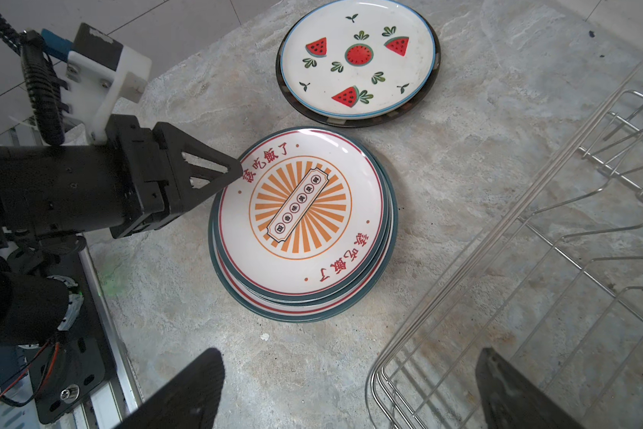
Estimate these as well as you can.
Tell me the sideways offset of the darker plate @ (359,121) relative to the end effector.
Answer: right: 2.4 cm
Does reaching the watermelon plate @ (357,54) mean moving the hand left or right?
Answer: right
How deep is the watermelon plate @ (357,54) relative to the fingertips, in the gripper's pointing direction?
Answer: 35.9 cm
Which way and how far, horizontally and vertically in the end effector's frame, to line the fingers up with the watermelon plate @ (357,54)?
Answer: right: 2.5 cm, then up: 11.3 cm
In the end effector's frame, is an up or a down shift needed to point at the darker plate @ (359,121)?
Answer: up
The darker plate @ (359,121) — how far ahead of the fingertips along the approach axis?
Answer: 26.8 cm
